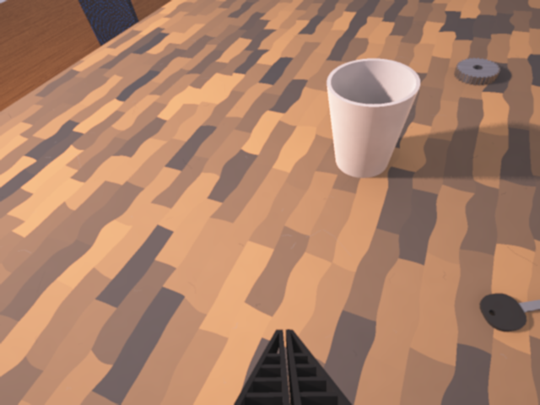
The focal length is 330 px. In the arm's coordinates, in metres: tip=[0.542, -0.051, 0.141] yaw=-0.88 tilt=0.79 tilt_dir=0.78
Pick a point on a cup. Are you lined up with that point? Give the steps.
Cup: at (367, 123)
Where the gripper would land if lowered vertically: (296, 389)
Offset right in the image ≈ 0.069 m
Offset up in the image ≈ 0.169 m
Image right, in the arm's axes = (cos(yaw), sin(yaw)) = (cos(-0.88), sin(-0.88)) = (0.637, -0.771)
Image up, in the arm's axes = (-sin(yaw), cos(yaw)) = (0.771, 0.637)
Move = offset right × image right + offset up × image up = 0.069 × (0.637, -0.771) + 0.169 × (0.771, 0.637) = (0.174, 0.054) m
Goal = tip + move = (0.542, -0.051) + (0.174, 0.054) = (0.716, 0.003) m
Distance to move = √(0.174² + 0.054²) = 0.182 m
Lined up (within 0.02 m)? 0.182 ≥ 0.02, so no
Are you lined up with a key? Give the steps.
Key: at (506, 311)
Where the gripper would land if lowered vertically: (296, 389)
Offset right in the image ≈ 0.142 m
Offset up in the image ≈ 0.040 m
Image right, in the arm's axes = (cos(yaw), sin(yaw)) = (cos(-0.88), sin(-0.88)) = (0.637, -0.771)
Image up, in the arm's axes = (-sin(yaw), cos(yaw)) = (0.771, 0.637)
Move = offset right × image right + offset up × image up = 0.142 × (0.637, -0.771) + 0.040 × (0.771, 0.637) = (0.121, -0.084) m
Goal = tip + move = (0.542, -0.051) + (0.121, -0.084) = (0.663, -0.135) m
Distance to move = √(0.121² + (-0.084)²) = 0.147 m
Lined up (within 0.02 m)? 0.147 ≥ 0.02, so no
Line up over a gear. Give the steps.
Gear: at (477, 72)
Where the gripper would land if lowered vertically: (296, 389)
Offset right in the image ≈ 0.233 m
Offset up in the image ≈ 0.321 m
Image right, in the arm's axes = (cos(yaw), sin(yaw)) = (cos(-0.88), sin(-0.88)) = (0.637, -0.771)
Image up, in the arm's axes = (-sin(yaw), cos(yaw)) = (0.771, 0.637)
Move = offset right × image right + offset up × image up = 0.233 × (0.637, -0.771) + 0.321 × (0.771, 0.637) = (0.396, 0.025) m
Goal = tip + move = (0.542, -0.051) + (0.396, 0.025) = (0.938, -0.026) m
Distance to move = √(0.396² + 0.025²) = 0.397 m
Already lined up (within 0.02 m)? 0.397 ≥ 0.02, so no
